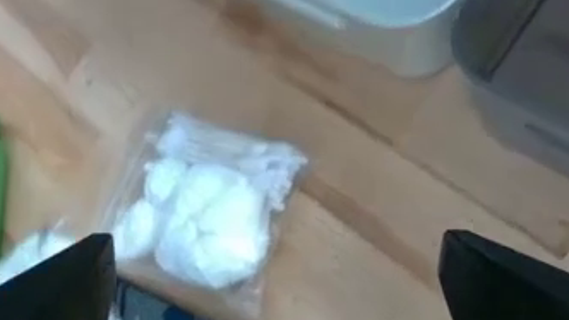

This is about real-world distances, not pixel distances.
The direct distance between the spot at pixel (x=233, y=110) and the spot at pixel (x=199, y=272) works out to 9.4 cm.
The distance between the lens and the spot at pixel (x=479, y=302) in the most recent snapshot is 10.6 cm.
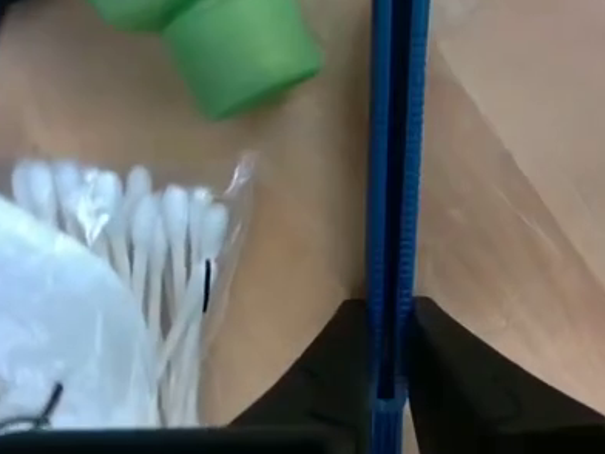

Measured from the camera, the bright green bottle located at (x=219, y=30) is 7.6 cm away.
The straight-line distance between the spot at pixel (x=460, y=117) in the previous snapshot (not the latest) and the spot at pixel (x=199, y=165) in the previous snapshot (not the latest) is 13.0 cm.
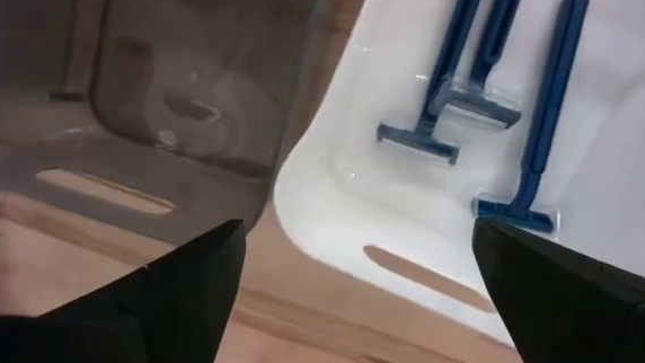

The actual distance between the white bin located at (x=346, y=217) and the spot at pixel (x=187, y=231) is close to 9.6 cm.
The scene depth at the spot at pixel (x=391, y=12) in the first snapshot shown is 29.3 cm.
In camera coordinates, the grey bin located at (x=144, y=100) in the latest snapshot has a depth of 20.9 cm.
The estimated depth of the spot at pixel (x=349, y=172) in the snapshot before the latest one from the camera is 8.4 cm.
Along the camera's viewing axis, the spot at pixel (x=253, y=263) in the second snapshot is 8.8 cm out.
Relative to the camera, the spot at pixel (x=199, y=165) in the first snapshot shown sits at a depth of 28.6 cm.
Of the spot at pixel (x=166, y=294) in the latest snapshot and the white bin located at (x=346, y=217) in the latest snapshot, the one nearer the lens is the spot at pixel (x=166, y=294) in the latest snapshot.
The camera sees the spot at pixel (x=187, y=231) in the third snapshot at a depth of 22.2 cm.
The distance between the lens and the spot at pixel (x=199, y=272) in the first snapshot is 26.5 cm.
